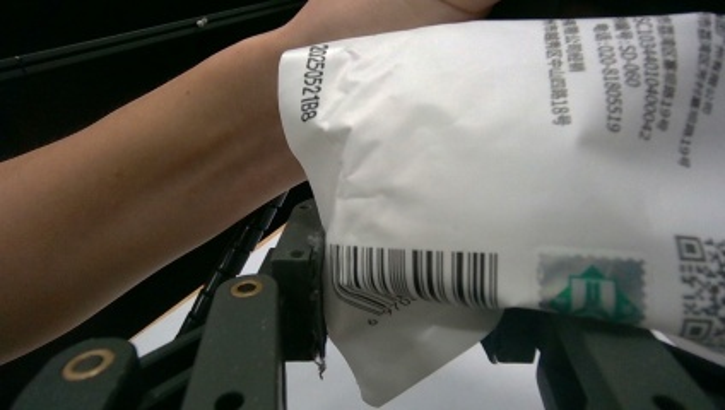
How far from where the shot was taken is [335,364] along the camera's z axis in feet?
0.837

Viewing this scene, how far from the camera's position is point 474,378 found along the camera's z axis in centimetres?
21.3

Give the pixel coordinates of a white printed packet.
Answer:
(515, 171)

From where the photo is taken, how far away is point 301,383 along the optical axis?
25.2cm

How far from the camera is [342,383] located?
0.240 meters

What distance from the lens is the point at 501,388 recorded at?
20.2 cm

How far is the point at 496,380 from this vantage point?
0.681 ft
